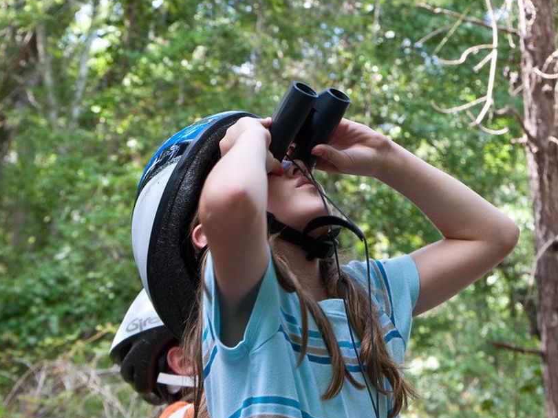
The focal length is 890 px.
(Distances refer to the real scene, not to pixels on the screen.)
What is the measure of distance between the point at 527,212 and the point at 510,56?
17.3 ft

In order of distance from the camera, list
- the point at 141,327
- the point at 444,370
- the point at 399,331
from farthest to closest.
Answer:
the point at 444,370 → the point at 141,327 → the point at 399,331

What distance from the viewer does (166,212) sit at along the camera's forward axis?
1.88 meters

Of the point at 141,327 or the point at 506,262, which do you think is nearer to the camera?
the point at 141,327

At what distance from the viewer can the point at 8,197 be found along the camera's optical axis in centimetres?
1409

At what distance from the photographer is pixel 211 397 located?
5.36 ft

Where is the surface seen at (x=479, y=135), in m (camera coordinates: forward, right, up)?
(8.85, 2.00, 0.73)

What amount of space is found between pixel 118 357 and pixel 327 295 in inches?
64.2

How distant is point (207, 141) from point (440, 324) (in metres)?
8.18

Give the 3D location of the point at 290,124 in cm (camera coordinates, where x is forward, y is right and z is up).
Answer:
(174, 2, 17)

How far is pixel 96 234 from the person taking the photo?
9.98 metres

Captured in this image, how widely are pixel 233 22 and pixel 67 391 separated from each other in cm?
500

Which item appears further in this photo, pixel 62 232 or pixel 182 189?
pixel 62 232

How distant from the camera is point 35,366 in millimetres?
6590

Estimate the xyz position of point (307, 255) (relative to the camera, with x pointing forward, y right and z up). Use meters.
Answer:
(1.81, 0.06, -0.09)

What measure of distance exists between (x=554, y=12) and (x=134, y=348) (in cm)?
354

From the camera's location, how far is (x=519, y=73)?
5.73 m

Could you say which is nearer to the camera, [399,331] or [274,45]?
[399,331]

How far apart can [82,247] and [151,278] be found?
8.58 m

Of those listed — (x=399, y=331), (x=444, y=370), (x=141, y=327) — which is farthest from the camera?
(x=444, y=370)

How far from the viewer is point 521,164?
10.9 metres

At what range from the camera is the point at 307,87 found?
1.74 meters

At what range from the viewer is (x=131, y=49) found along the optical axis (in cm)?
1105
